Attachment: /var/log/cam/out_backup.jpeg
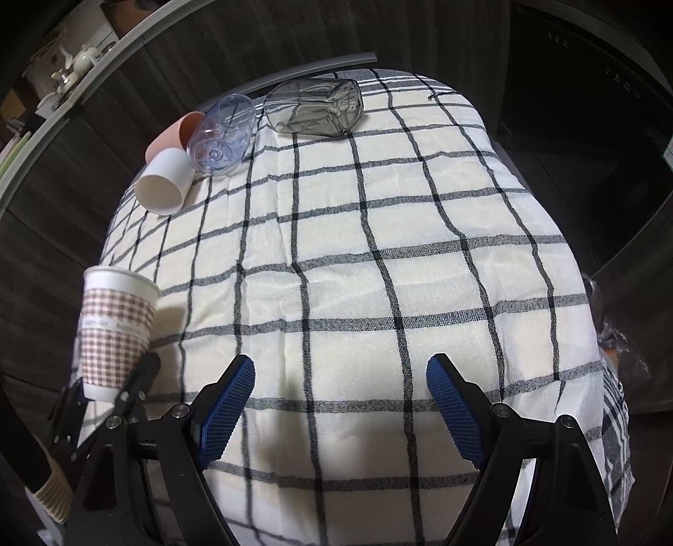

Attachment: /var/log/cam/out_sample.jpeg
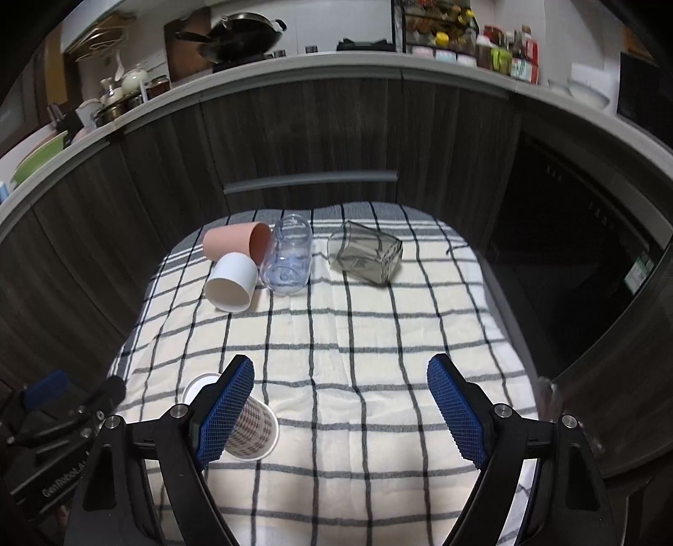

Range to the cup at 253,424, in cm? 19.6
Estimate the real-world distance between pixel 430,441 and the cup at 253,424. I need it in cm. 17.8
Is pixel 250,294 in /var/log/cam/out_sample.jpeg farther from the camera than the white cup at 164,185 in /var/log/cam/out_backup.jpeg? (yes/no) yes
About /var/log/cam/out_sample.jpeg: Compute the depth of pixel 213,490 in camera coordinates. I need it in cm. 18.6
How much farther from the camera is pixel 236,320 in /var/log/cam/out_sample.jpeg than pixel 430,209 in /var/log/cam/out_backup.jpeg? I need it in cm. 15.9
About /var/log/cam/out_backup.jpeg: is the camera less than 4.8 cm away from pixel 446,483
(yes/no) no
